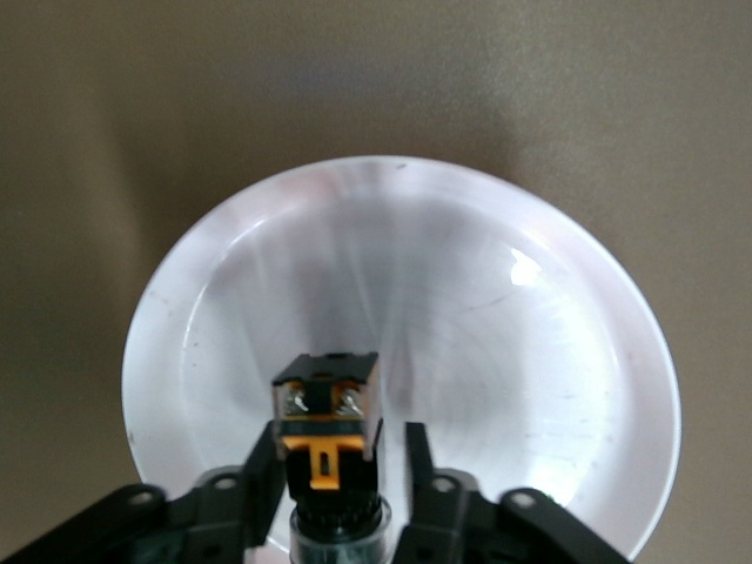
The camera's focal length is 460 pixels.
[request] Say the move that gets the fingers lined up with the small white plate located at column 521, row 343. [cm]
[reply] 5.9 right and 4.0 up
[request] Say the depth of the small white plate. [cm] Leave out the unit.
[reply] 15.5
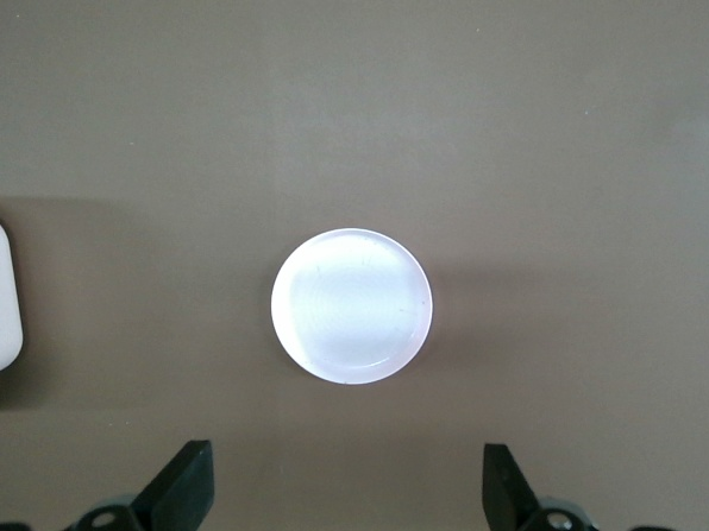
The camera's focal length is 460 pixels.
[request] Say the depth of the small white plate located at column 352, row 305. [cm] Leave out the unit.
[reply] 54.7
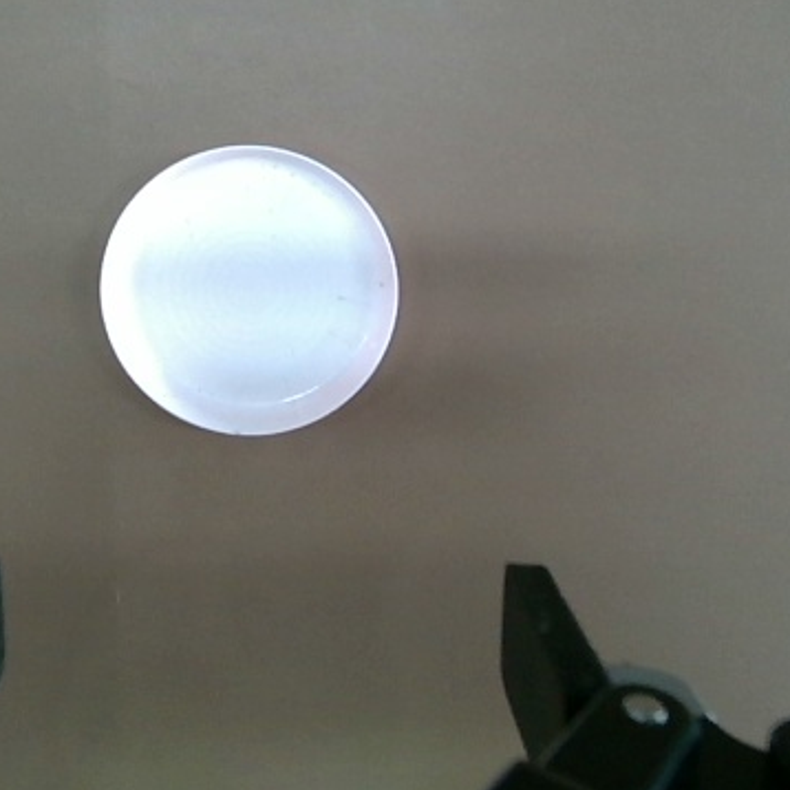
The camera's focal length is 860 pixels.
[request] Say the depth of the small white plate located at column 250, row 281. [cm] Leave out the unit.
[reply] 54.8
